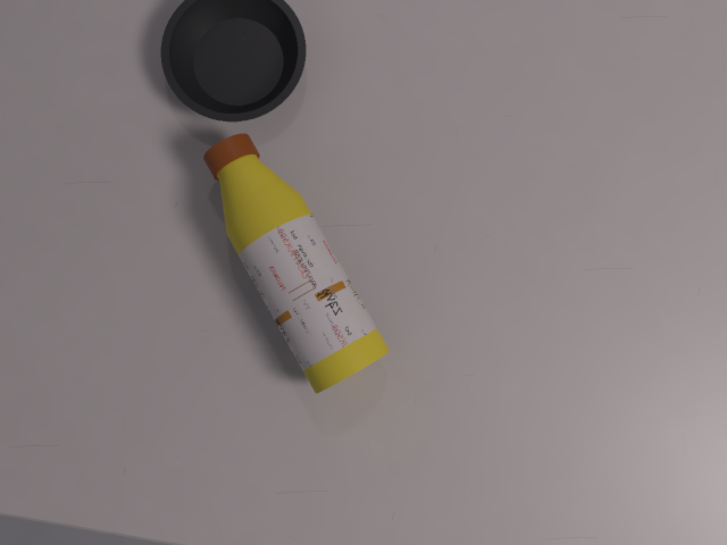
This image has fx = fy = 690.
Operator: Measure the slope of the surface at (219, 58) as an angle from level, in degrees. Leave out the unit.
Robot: 0
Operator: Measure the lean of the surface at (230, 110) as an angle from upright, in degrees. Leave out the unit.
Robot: 36
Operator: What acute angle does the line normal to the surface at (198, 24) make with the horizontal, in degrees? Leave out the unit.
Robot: 36
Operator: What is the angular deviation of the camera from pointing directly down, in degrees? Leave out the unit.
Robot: 5
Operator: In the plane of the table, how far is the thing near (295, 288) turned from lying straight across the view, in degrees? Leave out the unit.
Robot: 60
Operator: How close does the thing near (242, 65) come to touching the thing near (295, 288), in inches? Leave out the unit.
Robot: 0.4
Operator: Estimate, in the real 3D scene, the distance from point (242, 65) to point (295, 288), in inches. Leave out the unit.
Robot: 6.1
